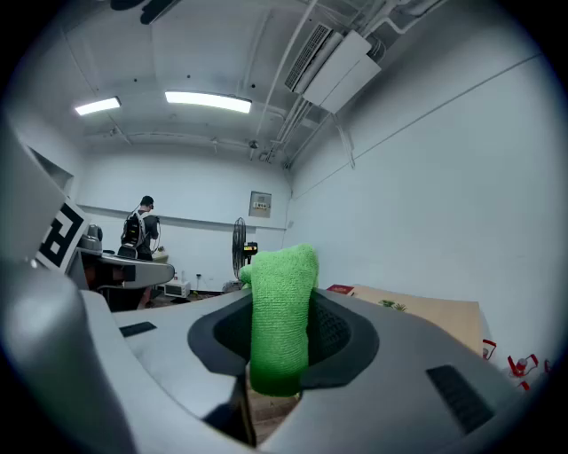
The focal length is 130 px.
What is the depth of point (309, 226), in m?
2.26
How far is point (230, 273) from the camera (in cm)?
254.0
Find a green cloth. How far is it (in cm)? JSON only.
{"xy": [282, 277], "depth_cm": 8.2}
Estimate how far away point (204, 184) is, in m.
2.52
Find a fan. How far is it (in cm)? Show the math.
Location: (243, 249)
Opposite edges: (232, 248), (257, 248)
Apparent span = 257 - 232 = 25 px
True span: about 31.3 cm
Distance = focal length * true span / apparent span = 130 * 31.3 / 25 = 162.8 cm
